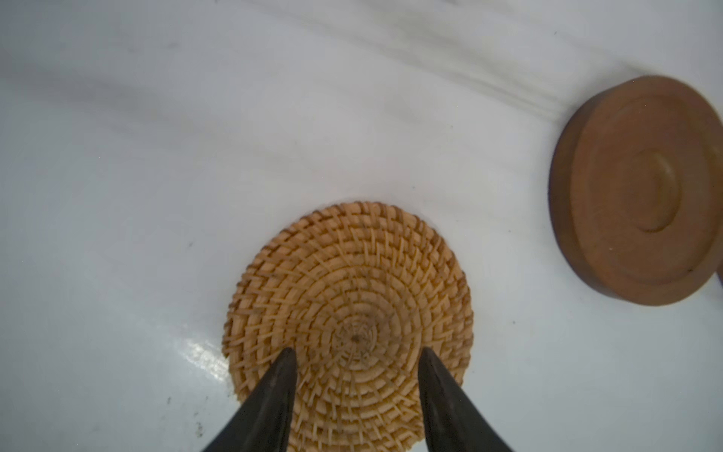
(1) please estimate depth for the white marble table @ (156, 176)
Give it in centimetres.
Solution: Close to 9.9 centimetres.
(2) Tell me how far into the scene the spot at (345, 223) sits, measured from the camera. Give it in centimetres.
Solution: Close to 10.8 centimetres.
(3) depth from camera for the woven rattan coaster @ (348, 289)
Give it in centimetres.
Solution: It's about 10.8 centimetres away.
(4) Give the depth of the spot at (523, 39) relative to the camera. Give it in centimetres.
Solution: 12.5 centimetres from the camera.
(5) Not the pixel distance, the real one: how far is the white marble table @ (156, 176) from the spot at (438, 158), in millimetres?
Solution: I'd say 118 millimetres.
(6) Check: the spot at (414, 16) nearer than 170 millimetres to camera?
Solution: yes
